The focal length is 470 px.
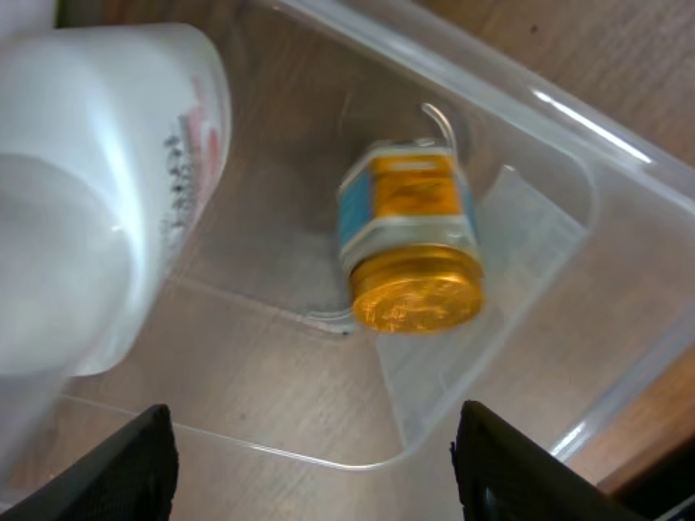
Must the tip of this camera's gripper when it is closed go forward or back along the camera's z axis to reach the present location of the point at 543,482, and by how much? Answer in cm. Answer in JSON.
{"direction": "back", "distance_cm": 3.1}

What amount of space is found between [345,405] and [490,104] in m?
0.154

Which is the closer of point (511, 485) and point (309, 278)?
point (511, 485)

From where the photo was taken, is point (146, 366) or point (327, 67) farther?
point (146, 366)

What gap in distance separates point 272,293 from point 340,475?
129mm

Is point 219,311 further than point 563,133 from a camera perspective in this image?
Yes

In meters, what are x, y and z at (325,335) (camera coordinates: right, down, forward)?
(-0.010, 0.034, 0.212)

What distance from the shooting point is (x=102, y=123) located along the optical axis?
8.5 cm

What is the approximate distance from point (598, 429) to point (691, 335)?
0.225 feet

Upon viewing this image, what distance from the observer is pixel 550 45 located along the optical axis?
0.159m

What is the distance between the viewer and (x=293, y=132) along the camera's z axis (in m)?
0.165

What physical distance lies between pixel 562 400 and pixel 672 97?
5.89 inches

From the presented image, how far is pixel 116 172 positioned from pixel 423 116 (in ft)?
0.365

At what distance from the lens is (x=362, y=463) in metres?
0.261

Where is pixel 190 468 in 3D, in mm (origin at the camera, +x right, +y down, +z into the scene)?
(-87, 115, 254)

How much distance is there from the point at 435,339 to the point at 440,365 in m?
0.011

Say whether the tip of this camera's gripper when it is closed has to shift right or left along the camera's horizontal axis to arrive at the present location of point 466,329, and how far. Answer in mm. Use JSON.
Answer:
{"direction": "right", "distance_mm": 44}

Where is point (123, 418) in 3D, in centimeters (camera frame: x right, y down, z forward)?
(-11.5, 8.1, 23.3)

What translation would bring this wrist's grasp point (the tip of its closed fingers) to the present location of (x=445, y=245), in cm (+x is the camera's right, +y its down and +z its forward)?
(3.1, -3.8, 2.9)

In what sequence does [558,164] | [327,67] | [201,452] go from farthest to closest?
[201,452] → [558,164] → [327,67]

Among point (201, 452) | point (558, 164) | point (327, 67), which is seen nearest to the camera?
point (327, 67)

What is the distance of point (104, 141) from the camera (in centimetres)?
8.5

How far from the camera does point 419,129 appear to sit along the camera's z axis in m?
0.168

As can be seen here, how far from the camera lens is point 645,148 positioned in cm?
18.0

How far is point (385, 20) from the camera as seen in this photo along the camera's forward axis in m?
0.150

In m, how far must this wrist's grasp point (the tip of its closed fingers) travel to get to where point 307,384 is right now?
0.135

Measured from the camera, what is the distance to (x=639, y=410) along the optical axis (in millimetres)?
254
